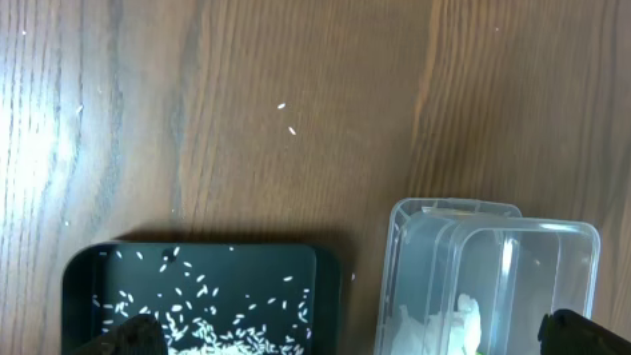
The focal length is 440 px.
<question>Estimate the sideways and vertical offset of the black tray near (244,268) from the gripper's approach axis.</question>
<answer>Left by 84 millimeters and down by 143 millimeters.</answer>
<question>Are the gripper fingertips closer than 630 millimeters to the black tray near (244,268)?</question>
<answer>Yes.</answer>
